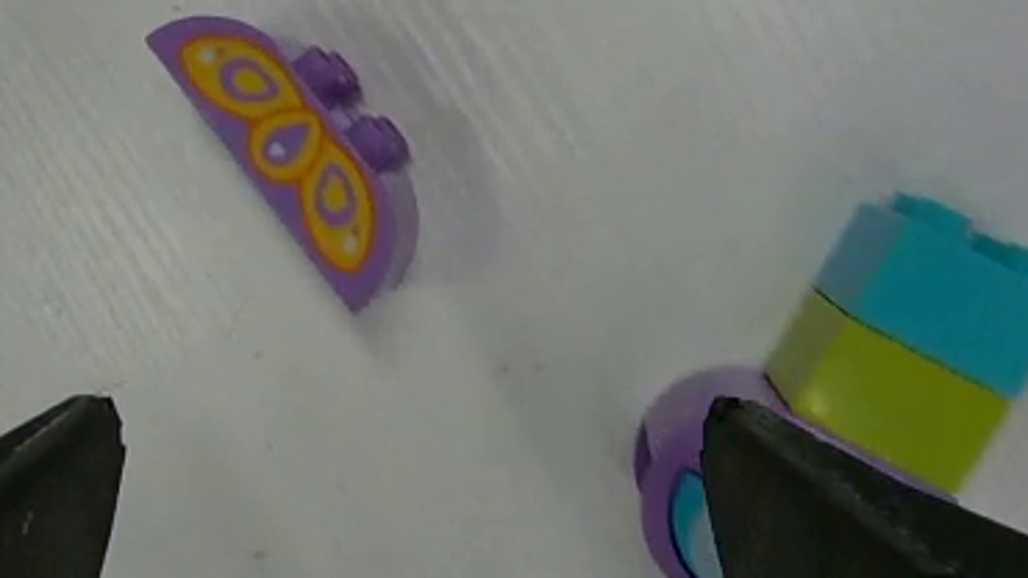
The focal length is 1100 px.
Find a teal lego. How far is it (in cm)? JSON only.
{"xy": [965, 298], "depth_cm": 18.2}
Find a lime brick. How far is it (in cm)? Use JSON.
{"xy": [843, 376], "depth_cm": 18.7}
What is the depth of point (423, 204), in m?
0.225
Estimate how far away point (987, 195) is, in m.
0.208
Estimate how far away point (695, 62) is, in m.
0.213
